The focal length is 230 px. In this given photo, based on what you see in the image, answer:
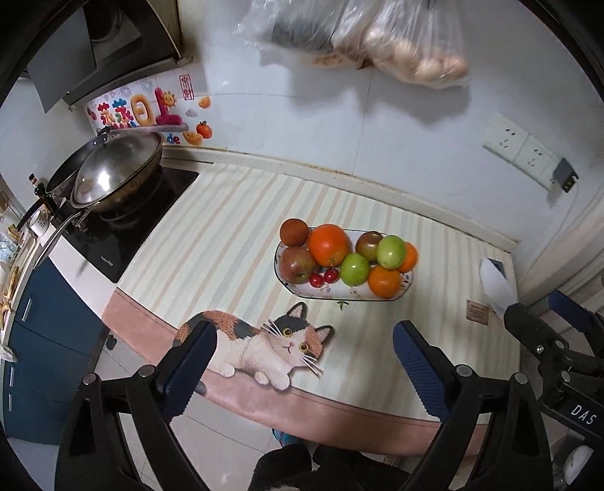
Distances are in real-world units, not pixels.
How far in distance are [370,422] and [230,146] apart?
2.408ft

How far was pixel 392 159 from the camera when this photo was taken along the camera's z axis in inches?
18.45

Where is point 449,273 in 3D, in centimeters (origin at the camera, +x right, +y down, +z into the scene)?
(33.6, 4.1, 45.9)

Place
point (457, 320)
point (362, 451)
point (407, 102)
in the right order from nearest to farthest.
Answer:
point (362, 451), point (407, 102), point (457, 320)

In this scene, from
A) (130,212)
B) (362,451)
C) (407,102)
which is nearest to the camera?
(362,451)

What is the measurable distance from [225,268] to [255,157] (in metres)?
0.330

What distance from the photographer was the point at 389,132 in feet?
1.369

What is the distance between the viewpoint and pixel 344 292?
0.422 metres

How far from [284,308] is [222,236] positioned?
0.718ft

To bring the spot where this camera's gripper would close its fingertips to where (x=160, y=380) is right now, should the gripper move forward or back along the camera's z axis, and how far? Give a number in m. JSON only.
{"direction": "back", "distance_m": 0.067}

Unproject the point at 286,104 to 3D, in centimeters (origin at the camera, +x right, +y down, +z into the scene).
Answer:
(-3.8, -33.9, 43.7)

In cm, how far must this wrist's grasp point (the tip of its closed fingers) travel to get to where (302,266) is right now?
25.9

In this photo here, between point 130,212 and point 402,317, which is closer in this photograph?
point 402,317

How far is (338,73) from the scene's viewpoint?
0.343 meters

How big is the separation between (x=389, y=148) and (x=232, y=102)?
39.2 cm

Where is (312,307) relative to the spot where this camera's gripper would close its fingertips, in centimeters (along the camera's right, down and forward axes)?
(1.6, 5.9, 28.5)

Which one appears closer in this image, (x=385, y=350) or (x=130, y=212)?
(x=385, y=350)

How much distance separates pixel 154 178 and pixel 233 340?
1.525 feet

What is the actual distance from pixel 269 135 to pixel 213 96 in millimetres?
191

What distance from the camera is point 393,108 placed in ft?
1.208

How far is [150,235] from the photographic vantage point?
0.493 meters

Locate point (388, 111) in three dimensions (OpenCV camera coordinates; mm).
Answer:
(170, -290, 376)

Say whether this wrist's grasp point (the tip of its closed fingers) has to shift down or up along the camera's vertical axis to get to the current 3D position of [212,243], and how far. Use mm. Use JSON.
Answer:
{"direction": "up", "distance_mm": 63}

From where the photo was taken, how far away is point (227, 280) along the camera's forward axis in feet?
1.444

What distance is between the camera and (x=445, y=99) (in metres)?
0.301

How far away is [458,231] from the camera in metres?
0.526

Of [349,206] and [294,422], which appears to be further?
[349,206]
